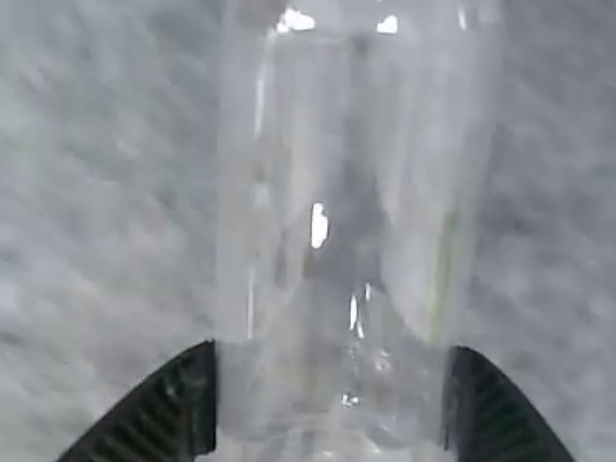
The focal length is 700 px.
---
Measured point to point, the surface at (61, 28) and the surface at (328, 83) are 4.8 centimetres apart.
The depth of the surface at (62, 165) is 12.8 centimetres.
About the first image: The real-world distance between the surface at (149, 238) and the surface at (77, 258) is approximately 1.4 centimetres.
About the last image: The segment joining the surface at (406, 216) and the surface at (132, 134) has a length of 5.1 centimetres.
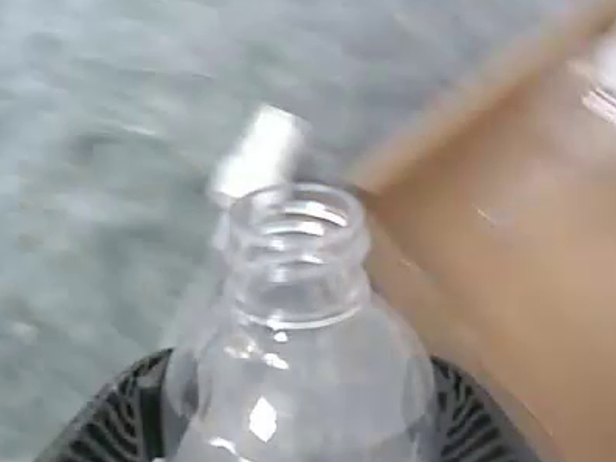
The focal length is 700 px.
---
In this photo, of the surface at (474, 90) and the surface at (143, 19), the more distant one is the surface at (143, 19).
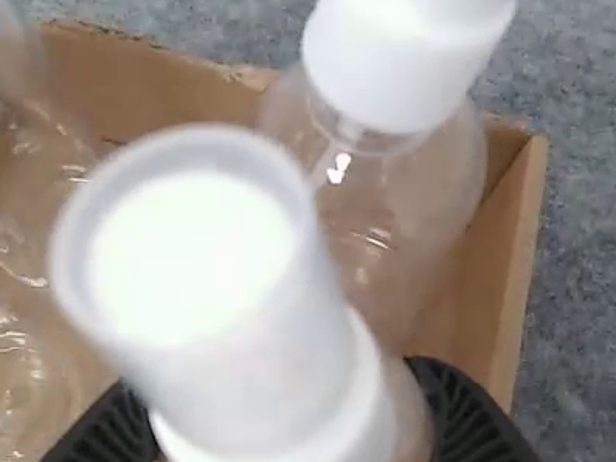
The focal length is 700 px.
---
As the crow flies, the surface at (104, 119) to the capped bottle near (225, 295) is 15.9 centimetres.
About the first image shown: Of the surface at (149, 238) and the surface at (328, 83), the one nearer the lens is the surface at (328, 83).
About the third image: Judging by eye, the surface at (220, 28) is 23.7 centimetres from the camera.
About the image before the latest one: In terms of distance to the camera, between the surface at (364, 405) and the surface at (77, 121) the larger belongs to the surface at (77, 121).
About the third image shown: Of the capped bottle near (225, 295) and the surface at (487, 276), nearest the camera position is the capped bottle near (225, 295).
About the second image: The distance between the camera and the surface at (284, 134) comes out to 26.7 centimetres.
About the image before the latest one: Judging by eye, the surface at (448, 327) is 22.3 centimetres from the camera.
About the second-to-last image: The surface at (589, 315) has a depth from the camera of 26.9 centimetres.
